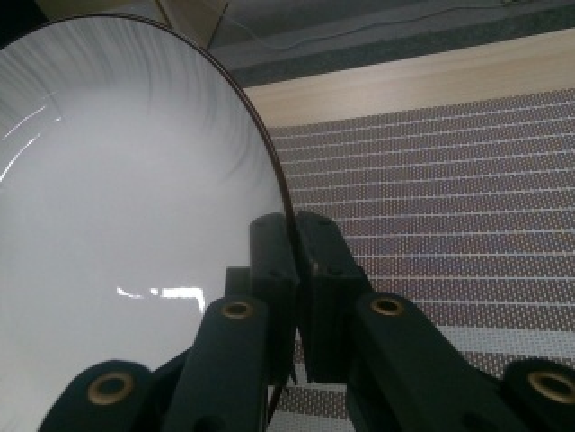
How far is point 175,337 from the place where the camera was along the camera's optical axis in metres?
0.15

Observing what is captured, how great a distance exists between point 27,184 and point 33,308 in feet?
0.19

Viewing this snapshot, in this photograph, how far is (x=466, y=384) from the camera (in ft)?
0.18

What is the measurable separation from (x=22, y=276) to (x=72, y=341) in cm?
4.0

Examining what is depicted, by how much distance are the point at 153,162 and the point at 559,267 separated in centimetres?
19.4

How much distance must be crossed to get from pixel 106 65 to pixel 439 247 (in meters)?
0.19

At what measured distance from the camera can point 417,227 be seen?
22.8 cm

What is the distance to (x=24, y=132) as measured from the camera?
166 millimetres

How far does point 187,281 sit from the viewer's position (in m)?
0.16

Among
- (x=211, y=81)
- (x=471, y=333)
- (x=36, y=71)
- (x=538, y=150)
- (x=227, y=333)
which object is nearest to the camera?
(x=227, y=333)

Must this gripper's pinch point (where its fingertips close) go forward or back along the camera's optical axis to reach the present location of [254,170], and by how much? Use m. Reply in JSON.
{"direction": "forward", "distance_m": 0.022}

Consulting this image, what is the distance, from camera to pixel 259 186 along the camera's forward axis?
134 mm

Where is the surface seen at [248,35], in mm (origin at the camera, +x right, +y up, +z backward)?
(-174, 804, -1723)

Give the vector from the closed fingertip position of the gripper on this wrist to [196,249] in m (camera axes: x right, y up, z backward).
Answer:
(-0.036, -0.007, -0.043)

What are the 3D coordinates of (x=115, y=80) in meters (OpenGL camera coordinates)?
(-0.072, 0.057, -0.157)

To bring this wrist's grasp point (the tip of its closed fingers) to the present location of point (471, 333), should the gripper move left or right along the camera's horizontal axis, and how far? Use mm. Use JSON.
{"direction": "right", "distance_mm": 86}

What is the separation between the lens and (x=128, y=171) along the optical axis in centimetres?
16.4

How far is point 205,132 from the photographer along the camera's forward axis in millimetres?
147

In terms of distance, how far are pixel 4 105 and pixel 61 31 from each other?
45 mm

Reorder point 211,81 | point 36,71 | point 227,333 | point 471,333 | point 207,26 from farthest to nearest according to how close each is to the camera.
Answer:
point 207,26 > point 471,333 > point 36,71 > point 211,81 > point 227,333

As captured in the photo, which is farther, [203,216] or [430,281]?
[430,281]

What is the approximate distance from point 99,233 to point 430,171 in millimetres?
193

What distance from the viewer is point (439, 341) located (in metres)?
0.06

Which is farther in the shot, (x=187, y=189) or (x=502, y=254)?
(x=502, y=254)

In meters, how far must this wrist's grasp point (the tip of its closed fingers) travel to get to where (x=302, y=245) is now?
0.02

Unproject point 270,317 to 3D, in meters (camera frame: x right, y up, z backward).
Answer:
(-0.003, -0.020, -0.076)

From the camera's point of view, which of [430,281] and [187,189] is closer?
[187,189]
